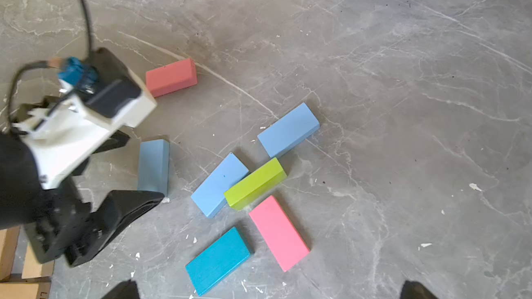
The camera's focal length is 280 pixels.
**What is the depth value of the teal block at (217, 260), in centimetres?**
Roughly 25.7 cm.

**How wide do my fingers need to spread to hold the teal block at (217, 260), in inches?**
About 1.2 in.

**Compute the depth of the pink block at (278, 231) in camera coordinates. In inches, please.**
Maybe 10.1 in.

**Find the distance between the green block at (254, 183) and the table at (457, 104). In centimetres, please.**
About 21.7 cm.

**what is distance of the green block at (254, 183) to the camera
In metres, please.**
0.262 m, roughly.

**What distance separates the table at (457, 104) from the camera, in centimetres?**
It's 28.0 cm away.

